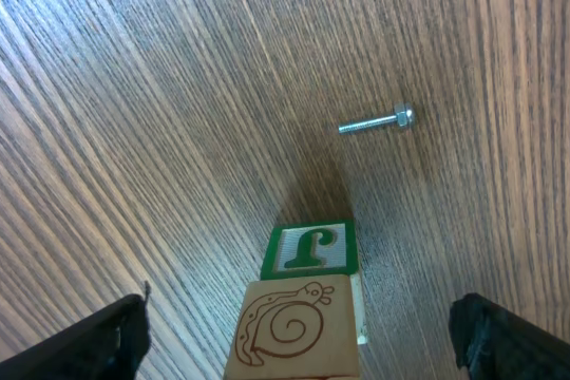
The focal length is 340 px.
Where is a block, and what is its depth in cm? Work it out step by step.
Pixel: (295, 342)
Edge pixels: (237, 327), (354, 326)
Span in pixels = √((354 − 237)² + (327 − 326)²) = 117 px
Actual span ≈ 2.9 cm
Depth = focal length × actual span ÷ span in pixels = 340 × 2.9 ÷ 117 = 8.4 cm
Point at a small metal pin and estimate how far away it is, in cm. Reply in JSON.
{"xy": [402, 117], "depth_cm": 9.9}
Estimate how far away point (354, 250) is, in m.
0.106
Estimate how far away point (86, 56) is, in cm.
10.2
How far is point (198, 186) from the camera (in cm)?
12.0
